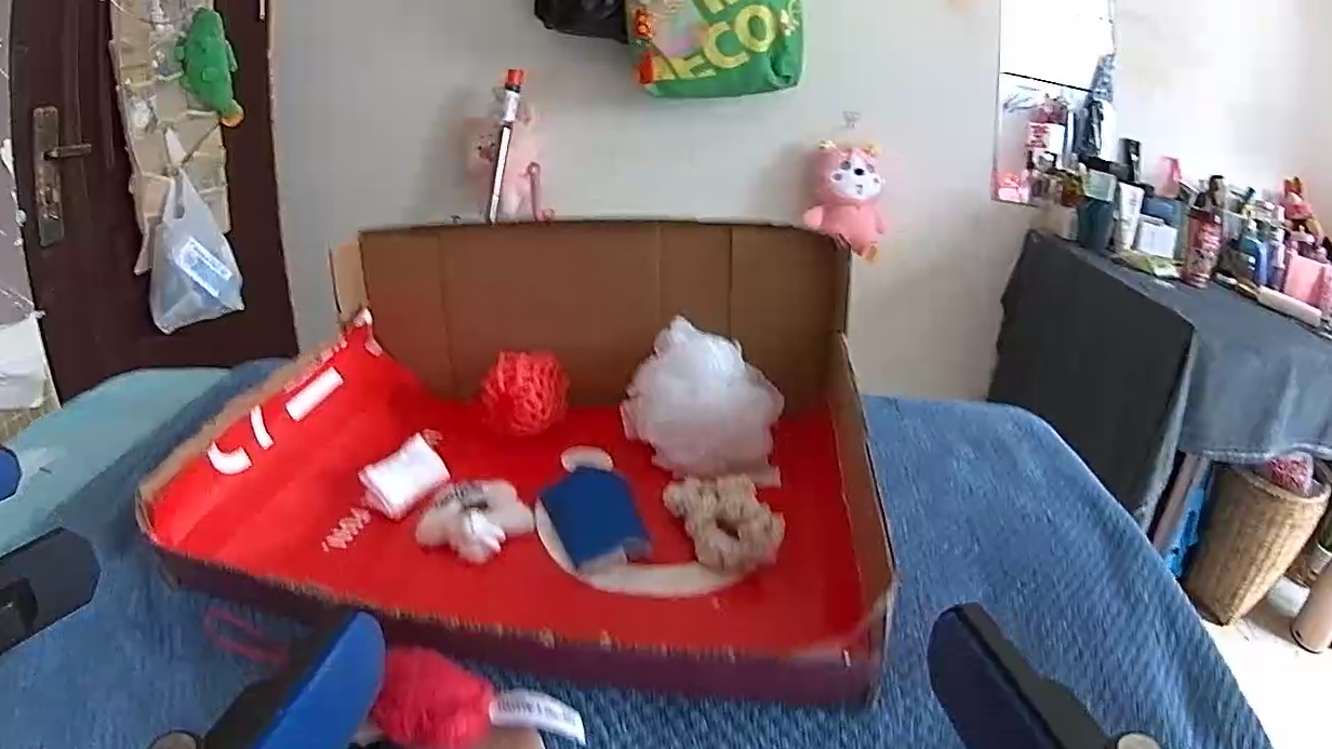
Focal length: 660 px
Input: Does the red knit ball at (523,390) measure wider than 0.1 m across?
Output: No.
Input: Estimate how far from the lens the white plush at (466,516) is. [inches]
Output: 12.8
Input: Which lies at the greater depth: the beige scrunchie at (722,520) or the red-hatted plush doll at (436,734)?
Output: beige scrunchie
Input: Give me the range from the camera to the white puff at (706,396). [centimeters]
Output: 38.4
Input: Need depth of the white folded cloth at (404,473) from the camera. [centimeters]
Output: 36.6
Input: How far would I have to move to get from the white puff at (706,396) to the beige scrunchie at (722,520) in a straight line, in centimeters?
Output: 8.4
